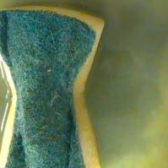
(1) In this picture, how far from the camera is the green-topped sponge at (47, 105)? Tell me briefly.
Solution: Relative to the camera, the green-topped sponge at (47, 105) sits at a depth of 12.5 cm.
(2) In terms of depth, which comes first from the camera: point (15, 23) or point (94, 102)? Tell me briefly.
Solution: Looking at point (15, 23) and point (94, 102), the camera sits closer to point (15, 23).
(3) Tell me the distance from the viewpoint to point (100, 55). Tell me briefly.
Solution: The camera is separated from point (100, 55) by 14.9 cm.
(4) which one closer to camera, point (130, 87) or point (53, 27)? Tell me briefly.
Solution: Depth-wise, of point (130, 87) and point (53, 27), the nearer is point (53, 27).
